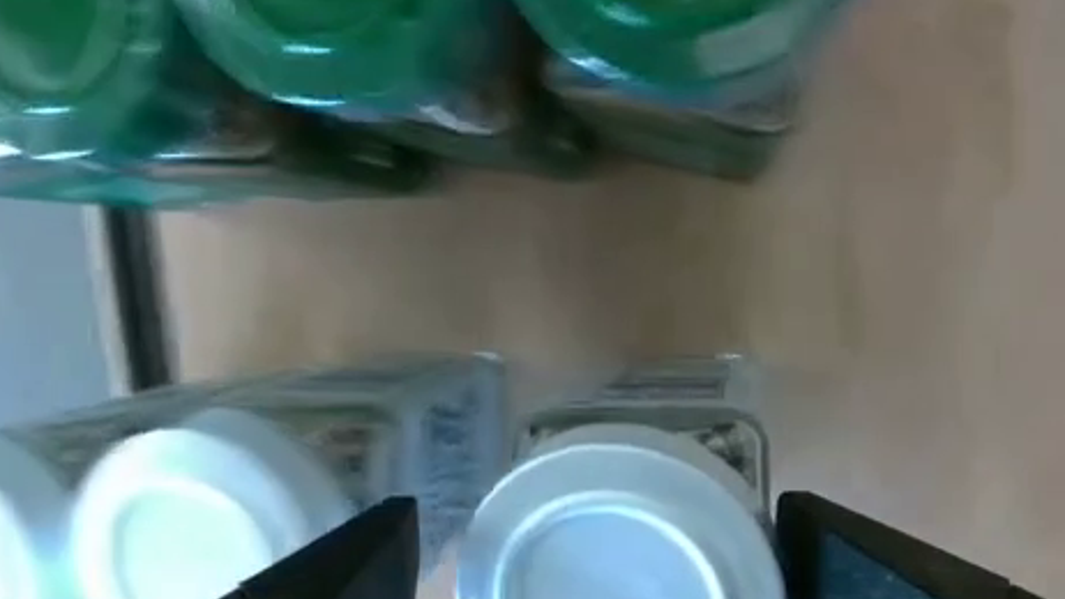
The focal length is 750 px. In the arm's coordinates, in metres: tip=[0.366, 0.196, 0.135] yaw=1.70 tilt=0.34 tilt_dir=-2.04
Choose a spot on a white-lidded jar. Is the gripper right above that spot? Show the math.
White-lidded jar: at (618, 586)
Spot straight below the gripper: (603, 526)
Offset right in the image ~ 0.006 m
Offset up in the image ~ -0.002 m
Image right, in the arm's axes = (cos(yaw), sin(yaw)) = (cos(1.70), sin(1.70)) = (-0.129, 0.992)
Image up, in the arm's axes = (-sin(yaw), cos(yaw)) = (-0.992, -0.129)
Move = offset right * image right + offset up * image up = 0.006 * (-0.129, 0.992) + (-0.002) * (-0.992, -0.129) = (0.001, 0.006) m
Target = tip + move = (0.366, 0.196) + (0.001, 0.006) = (0.367, 0.202) m
Distance to move = sqrt(0.001**2 + 0.006**2) = 0.006 m
Lined up (within 0.02 m)? 0.006 < 0.02, so yes
